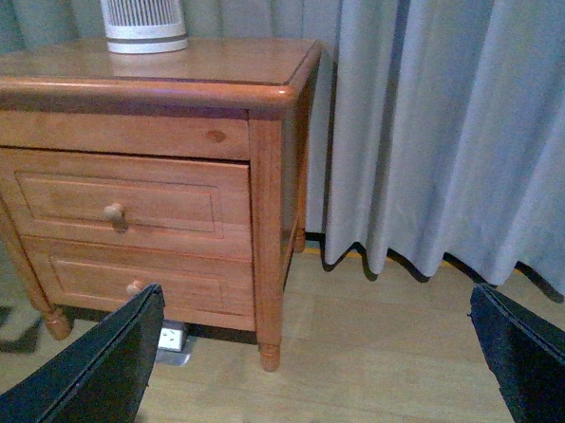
So how far away from us is pixel (x=110, y=137) in this picture?
(1) 71cm
(2) 46cm
Answer:
2
What's the distance between pixel (x=110, y=137) and pixel (x=120, y=271)?
(1) 23cm
(2) 36cm
Answer:
1
How far is pixel (x=439, y=201) from where the picture was taken?
(1) 80cm
(2) 113cm
Answer:
1
How far is pixel (x=371, y=247) from me, looking through this camera?
(1) 88cm
(2) 144cm
Answer:
1
